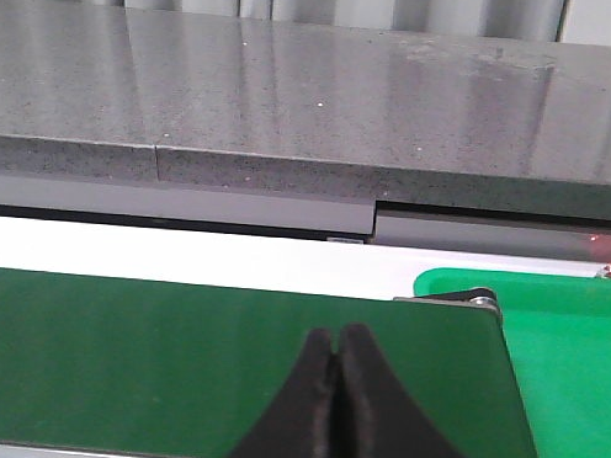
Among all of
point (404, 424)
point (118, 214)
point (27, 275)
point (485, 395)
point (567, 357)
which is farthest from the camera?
point (118, 214)

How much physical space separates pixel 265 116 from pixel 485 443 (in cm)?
45.4

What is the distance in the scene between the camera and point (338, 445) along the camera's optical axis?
9.1cm

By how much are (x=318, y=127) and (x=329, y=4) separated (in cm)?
55.6

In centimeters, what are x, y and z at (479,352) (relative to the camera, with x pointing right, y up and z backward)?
(11.3, -8.0, -39.3)

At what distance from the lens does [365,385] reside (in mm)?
88

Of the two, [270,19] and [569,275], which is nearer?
[569,275]

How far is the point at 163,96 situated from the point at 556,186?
1.481 ft

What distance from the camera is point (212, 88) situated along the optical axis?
0.762 meters

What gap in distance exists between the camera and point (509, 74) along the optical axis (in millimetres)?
891

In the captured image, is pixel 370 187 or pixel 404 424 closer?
pixel 404 424

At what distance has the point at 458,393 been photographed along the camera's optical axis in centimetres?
36.4

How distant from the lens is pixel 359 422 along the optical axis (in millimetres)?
80

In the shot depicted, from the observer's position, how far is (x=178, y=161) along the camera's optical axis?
1.975ft

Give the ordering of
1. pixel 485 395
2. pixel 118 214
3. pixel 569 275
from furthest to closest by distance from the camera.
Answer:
pixel 118 214 → pixel 569 275 → pixel 485 395

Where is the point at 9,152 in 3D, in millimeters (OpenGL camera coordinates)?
(-290, 76, -613)

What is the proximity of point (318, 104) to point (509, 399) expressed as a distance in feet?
1.521

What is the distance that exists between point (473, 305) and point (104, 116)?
44.2 cm

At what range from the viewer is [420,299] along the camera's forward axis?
44.3 cm

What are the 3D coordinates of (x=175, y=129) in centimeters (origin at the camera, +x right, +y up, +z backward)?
(-13.5, 10.3, -63.6)

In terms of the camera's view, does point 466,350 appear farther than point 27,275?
No

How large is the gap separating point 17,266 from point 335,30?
70.8 cm

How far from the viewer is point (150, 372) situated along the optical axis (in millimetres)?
371
